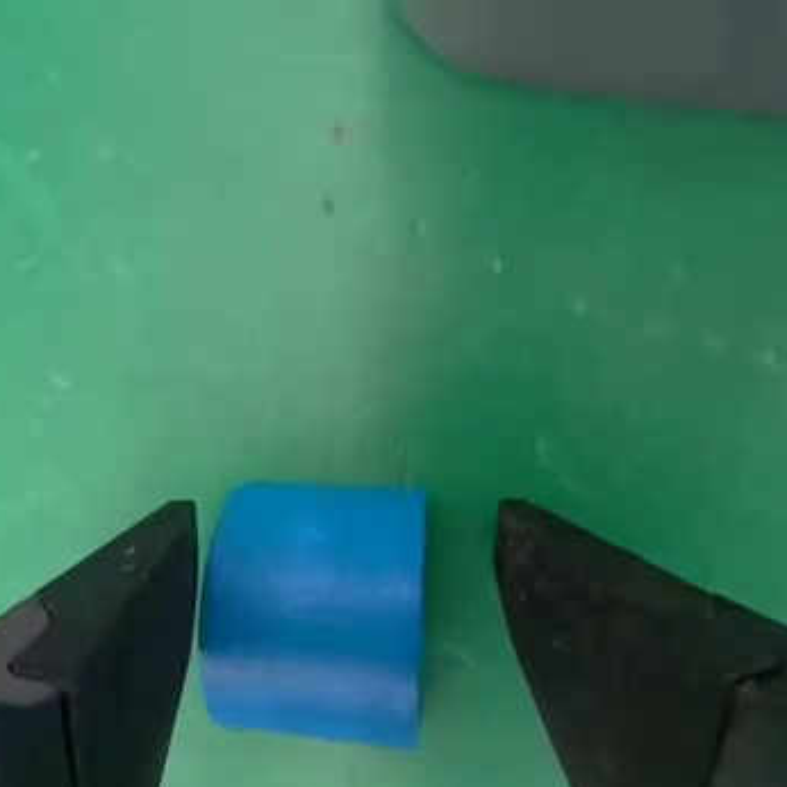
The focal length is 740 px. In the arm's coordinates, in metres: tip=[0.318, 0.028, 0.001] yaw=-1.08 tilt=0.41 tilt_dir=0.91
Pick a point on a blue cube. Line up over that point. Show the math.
Blue cube: pixel (315, 612)
Going straight down, the gripper lands at: (353, 545)
Error right in the picture ≈ -0.003 m
Error up in the picture ≈ -0.006 m
Picture right, in the arm's axes = (cos(yaw), sin(yaw)) = (cos(-1.08), sin(-1.08)) = (0.471, -0.882)
Picture up, in the arm's axes = (-sin(yaw), cos(yaw)) = (0.882, 0.471)
Move = error right · picture right + error up · picture up = -0.003 · (0.471, -0.882) + (-0.006) · (0.882, 0.471) = (-0.007, 0.000) m
Target = tip + move = (0.318, 0.028) + (-0.007, 0.000) = (0.311, 0.028) m
Distance to move = √((-0.007)² + 0.000²) = 0.007 m
Lined up to begin with (within 0.02 m)? 0.007 < 0.02, so yes
